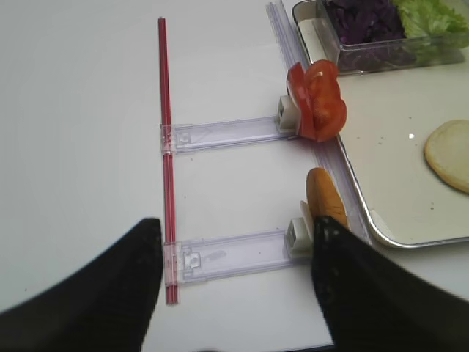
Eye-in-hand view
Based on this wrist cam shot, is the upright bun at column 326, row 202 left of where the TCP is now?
no
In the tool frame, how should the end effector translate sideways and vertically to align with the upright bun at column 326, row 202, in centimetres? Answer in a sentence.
In gripper coordinates, pointing the fingers straight at the upright bun at column 326, row 202 calls for a shift of 6.6 cm right and 5.3 cm down.
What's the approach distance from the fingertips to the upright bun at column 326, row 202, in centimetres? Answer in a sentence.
The fingertips would draw level with the upright bun at column 326, row 202 after a forward move of 12.7 cm.
